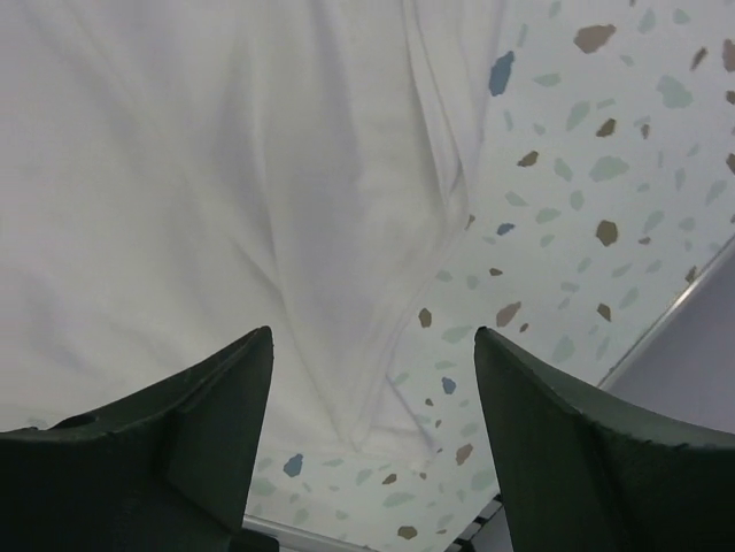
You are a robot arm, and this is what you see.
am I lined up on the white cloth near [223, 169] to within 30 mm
no

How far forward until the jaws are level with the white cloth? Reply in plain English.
105 mm forward.

